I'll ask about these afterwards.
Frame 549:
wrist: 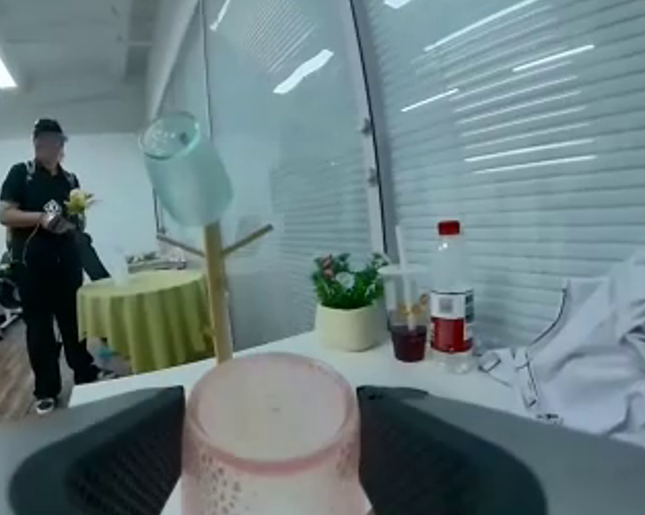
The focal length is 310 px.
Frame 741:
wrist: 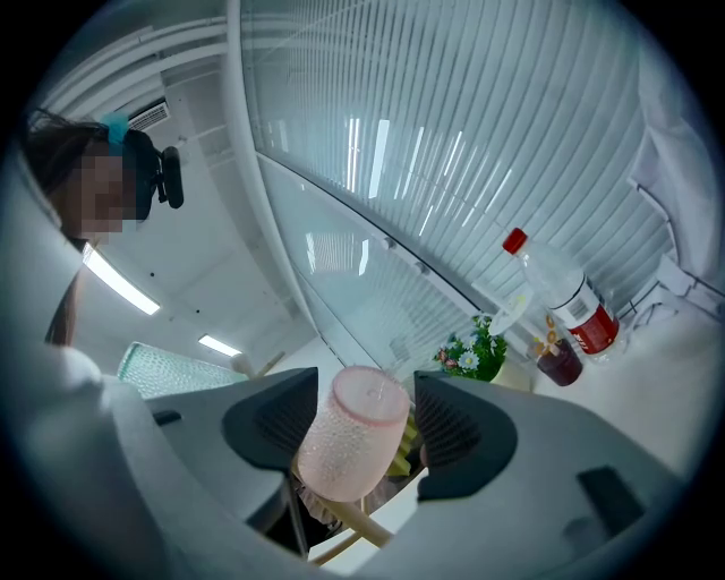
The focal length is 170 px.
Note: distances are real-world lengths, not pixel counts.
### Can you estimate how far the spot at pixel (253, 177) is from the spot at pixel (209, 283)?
208.7 cm

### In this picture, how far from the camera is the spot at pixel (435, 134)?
23.0 cm

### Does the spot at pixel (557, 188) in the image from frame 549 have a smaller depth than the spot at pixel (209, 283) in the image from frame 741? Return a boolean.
true

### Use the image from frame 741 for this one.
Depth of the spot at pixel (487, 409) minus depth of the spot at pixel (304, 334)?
-426.5 cm

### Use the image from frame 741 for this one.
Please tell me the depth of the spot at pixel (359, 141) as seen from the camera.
35.0 cm

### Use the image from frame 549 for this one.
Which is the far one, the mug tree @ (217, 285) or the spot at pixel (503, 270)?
the spot at pixel (503, 270)

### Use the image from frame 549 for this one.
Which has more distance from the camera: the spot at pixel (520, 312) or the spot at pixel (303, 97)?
the spot at pixel (303, 97)

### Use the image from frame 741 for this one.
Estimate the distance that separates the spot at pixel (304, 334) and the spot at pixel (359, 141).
458.1 cm

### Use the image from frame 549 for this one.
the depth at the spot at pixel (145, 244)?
389.2 cm

